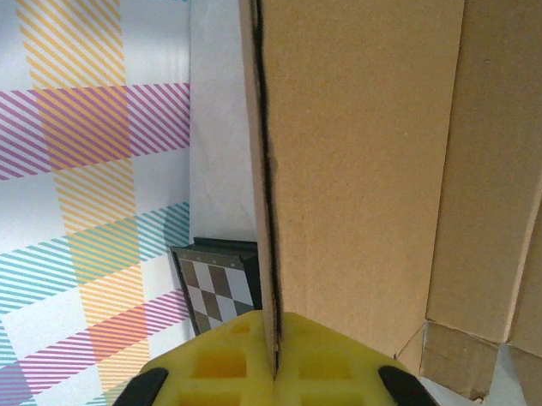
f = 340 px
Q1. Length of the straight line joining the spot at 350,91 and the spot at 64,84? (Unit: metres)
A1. Approximately 0.328 metres

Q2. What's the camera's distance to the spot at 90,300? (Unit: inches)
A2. Approximately 18.7 inches

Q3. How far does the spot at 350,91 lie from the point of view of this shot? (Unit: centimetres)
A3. Approximately 11.4 centimetres

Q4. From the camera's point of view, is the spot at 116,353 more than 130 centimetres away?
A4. No

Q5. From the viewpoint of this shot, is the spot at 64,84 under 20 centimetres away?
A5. No

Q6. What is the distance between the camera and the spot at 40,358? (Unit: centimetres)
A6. Approximately 46.4 centimetres

